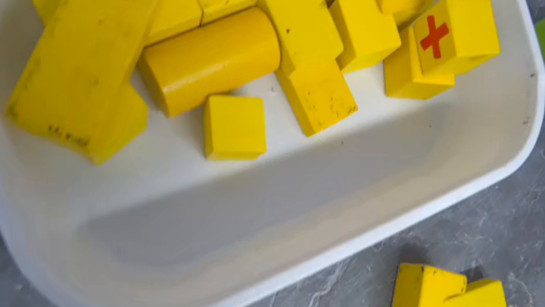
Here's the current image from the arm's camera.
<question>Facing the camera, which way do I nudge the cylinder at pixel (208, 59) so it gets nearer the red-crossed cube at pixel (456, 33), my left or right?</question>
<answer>left</answer>
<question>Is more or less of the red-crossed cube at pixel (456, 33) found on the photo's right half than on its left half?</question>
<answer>more</answer>
